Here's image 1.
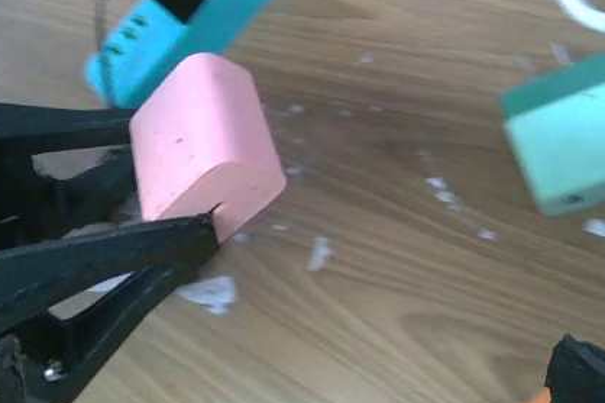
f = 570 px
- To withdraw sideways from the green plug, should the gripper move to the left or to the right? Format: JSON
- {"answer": "left"}
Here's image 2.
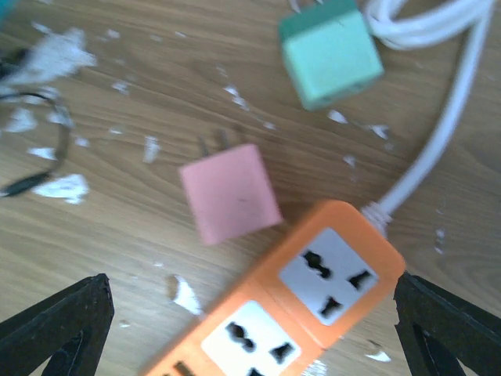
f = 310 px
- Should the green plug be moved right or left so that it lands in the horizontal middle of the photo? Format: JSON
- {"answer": "left"}
